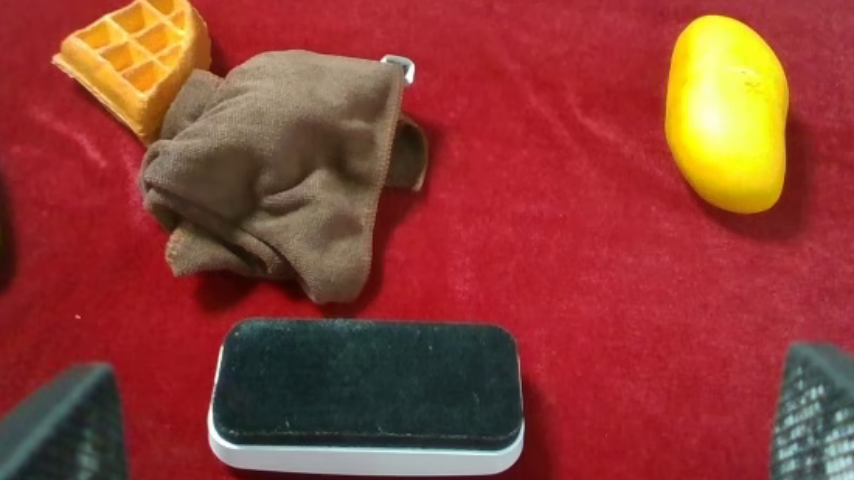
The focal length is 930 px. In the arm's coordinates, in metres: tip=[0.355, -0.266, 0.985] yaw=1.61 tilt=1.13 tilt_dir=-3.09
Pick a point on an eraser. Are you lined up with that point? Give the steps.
Eraser: at (368, 393)
Spot straight below the gripper: below the picture
Offset right in the picture ≈ -0.028 m
Offset up in the picture ≈ 0.116 m
Picture right, in the arm's axes = (cos(yaw), sin(yaw)) = (cos(1.61), sin(1.61)) = (-0.039, 0.999)
Picture up, in the arm's axes = (-sin(yaw), cos(yaw)) = (-0.999, -0.039)
Move = offset right · picture right + offset up · picture up = -0.028 · (-0.039, 0.999) + 0.116 · (-0.999, -0.039) = (-0.115, -0.032) m
Goal = tip + move = (0.355, -0.266) + (-0.115, -0.032) = (0.240, -0.298) m
Distance to move = √((-0.115)² + (-0.032)²) = 0.119 m
Lined up (within 0.02 m)? 0.119 ≥ 0.02, so no
